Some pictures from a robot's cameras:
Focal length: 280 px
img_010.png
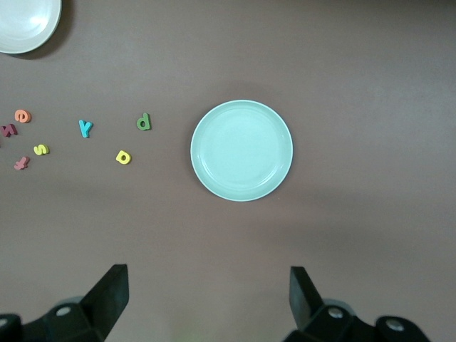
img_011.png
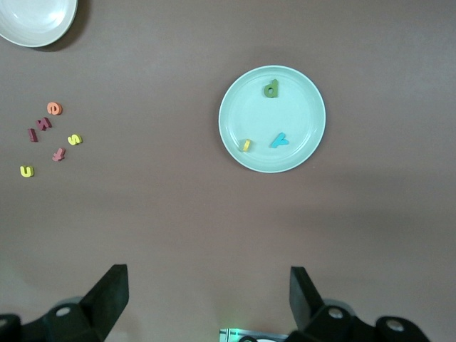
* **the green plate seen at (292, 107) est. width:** 20.0cm
